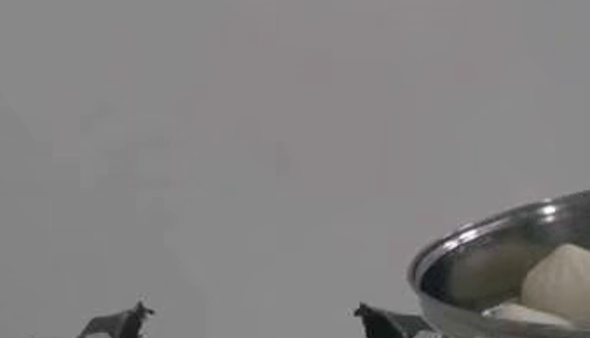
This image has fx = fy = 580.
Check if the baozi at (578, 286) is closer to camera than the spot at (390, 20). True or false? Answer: true
